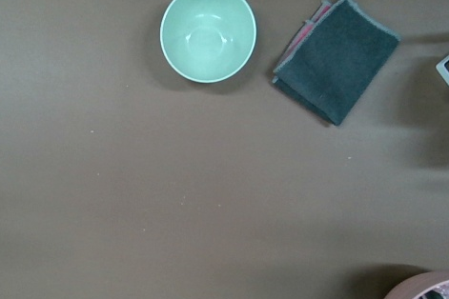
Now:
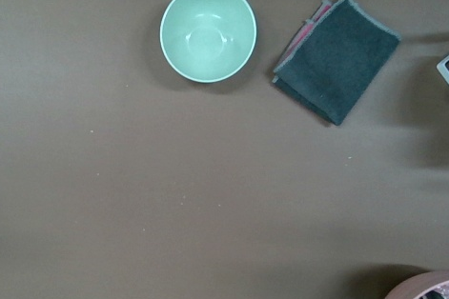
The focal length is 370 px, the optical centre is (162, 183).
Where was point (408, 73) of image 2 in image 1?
[407, 74]
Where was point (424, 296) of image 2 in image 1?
[424, 296]
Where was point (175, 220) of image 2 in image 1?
[175, 220]
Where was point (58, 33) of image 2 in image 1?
[59, 34]
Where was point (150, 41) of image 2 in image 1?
[150, 41]
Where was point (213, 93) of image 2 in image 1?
[212, 94]
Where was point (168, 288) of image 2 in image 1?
[168, 287]
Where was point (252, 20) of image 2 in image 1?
[251, 20]
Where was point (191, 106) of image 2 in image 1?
[191, 106]
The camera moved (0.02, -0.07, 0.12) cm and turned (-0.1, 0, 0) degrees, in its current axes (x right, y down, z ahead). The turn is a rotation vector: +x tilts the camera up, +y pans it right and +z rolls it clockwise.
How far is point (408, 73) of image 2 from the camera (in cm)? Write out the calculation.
Match in image 1: (407, 74)
Lens distortion: small
Without the rotation = (407, 74) rotated by (0.1, 0, 0) degrees = (407, 73)
Shift in x = 407 - 408 = -1 px, too small to triangulate
Depth by eye ≈ 49.7 cm
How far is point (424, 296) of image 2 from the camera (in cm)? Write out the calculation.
Match in image 1: (424, 296)
Lens distortion: small
Without the rotation = (424, 296) rotated by (0.1, 0, 0) degrees = (424, 295)
Shift in y = 295 - 296 = -1 px, too small to triangulate
Depth by eye ≈ 48.9 cm
